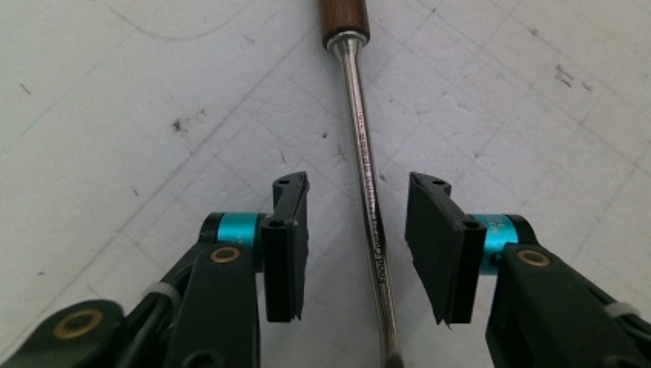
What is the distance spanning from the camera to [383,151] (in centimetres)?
12.1

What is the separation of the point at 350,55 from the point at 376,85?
29mm

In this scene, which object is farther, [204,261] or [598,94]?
[598,94]

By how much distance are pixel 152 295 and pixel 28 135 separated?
99 mm

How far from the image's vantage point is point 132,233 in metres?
0.114

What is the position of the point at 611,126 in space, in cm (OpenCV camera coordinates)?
(10.9, -2.2, 12.6)

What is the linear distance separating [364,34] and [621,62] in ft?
0.358

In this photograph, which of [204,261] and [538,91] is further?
[538,91]

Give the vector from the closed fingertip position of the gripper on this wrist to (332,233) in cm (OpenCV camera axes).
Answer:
(-0.7, 1.0, 0.2)

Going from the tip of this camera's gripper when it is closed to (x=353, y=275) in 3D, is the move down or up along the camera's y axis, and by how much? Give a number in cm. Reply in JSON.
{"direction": "down", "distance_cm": 2.4}

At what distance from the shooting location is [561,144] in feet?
0.406

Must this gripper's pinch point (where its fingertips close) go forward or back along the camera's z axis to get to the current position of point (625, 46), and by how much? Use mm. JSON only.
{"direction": "forward", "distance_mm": 18}

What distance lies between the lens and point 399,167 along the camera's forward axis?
0.120 meters

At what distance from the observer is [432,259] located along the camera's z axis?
0.081m

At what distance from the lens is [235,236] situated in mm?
76

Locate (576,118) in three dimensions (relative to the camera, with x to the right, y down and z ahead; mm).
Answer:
(95, -25, 126)

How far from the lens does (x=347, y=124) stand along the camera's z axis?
12.1 cm

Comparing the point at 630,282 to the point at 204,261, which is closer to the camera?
the point at 204,261

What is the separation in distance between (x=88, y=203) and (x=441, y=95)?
0.133 m

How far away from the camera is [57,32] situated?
0.125 metres

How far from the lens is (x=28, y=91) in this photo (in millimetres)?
121

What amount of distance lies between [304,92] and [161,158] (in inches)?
2.23

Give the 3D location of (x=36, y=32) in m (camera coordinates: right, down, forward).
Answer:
(-0.109, -0.057, 0.125)

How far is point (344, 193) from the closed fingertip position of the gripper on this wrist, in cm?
0.7

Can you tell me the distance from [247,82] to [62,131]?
6.9cm
